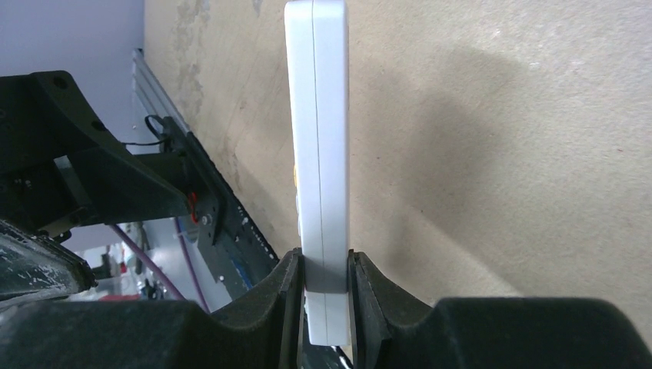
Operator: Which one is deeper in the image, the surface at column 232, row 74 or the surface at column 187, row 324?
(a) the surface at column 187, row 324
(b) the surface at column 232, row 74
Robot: b
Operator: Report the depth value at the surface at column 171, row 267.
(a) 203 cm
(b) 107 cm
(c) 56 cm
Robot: c
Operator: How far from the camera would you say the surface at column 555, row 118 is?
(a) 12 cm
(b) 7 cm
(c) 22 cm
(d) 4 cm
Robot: a
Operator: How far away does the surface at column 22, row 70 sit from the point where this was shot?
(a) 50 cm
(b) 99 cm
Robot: a
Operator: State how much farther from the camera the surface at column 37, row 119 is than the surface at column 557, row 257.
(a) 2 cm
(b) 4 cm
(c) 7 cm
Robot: c
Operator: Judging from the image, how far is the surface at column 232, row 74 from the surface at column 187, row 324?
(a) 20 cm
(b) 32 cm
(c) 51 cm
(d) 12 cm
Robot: b
